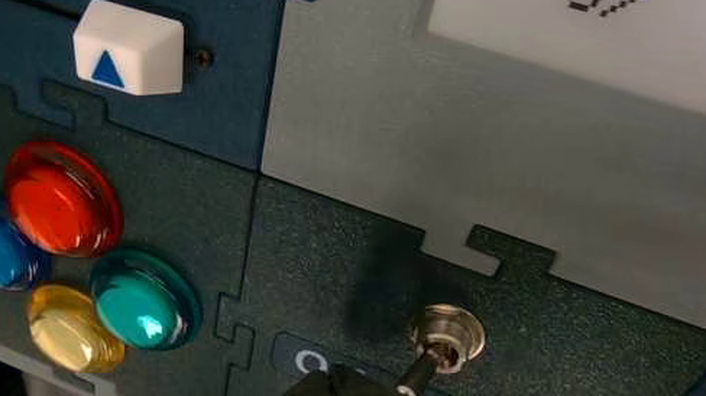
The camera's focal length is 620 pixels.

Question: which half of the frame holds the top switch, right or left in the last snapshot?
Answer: left

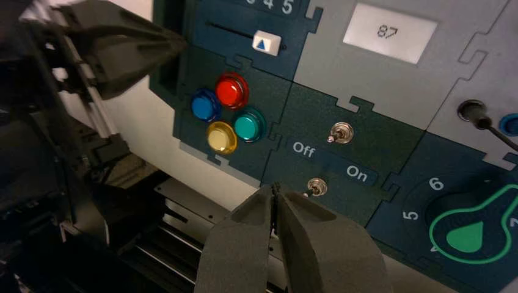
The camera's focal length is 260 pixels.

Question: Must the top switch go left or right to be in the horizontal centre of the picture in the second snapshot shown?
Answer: left

